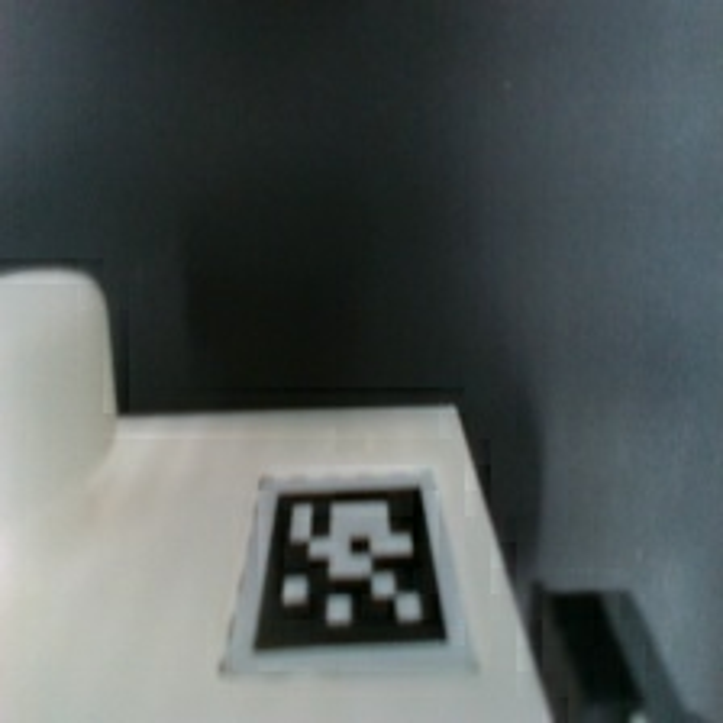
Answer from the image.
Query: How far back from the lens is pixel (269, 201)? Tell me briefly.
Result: Depth: 8.0 cm.
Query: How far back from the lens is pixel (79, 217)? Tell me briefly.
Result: Depth: 7.9 cm.
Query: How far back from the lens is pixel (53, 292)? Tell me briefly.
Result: Depth: 6.0 cm.
